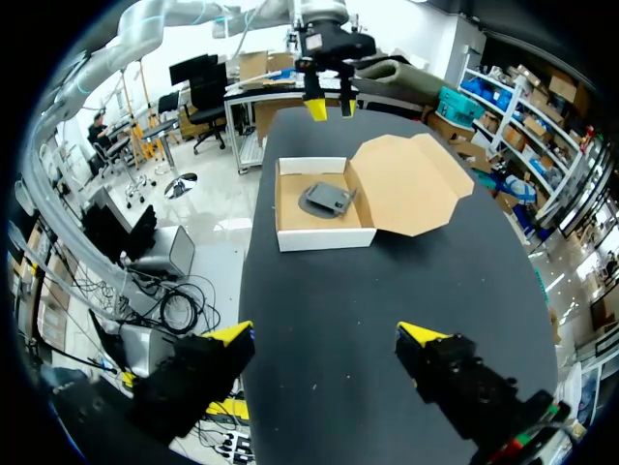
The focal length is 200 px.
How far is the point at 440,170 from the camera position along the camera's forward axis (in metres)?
0.287

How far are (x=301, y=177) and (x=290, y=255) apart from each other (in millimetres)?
186

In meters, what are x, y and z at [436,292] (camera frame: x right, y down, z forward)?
(0.182, 0.071, 0.283)

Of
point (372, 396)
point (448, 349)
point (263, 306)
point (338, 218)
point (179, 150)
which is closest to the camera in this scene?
point (448, 349)

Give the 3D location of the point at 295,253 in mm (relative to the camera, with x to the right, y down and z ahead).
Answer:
(-41, 8, 306)

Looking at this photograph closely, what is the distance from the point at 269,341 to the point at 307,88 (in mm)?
352

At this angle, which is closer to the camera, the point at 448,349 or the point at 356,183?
the point at 448,349

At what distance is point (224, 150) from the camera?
1.844 metres

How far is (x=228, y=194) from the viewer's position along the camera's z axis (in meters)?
1.449

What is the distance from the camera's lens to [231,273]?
38.71 inches

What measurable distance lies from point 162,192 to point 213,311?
1.498m

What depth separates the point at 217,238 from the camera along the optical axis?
1199 mm

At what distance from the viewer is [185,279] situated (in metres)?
0.895

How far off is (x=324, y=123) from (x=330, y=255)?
524 millimetres

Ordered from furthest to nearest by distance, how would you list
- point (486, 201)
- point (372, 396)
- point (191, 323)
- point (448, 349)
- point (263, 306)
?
point (191, 323) → point (486, 201) → point (263, 306) → point (372, 396) → point (448, 349)

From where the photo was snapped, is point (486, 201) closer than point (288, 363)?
No

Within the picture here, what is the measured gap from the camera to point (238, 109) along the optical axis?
1.928 metres

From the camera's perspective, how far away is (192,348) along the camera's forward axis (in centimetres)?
6.5

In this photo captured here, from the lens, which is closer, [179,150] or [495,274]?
[495,274]

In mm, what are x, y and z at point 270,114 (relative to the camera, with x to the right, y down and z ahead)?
(-427, -1079, 1354)

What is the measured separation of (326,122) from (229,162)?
58.87 inches

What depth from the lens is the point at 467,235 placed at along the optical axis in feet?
1.182

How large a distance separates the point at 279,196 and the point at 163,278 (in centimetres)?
93.7
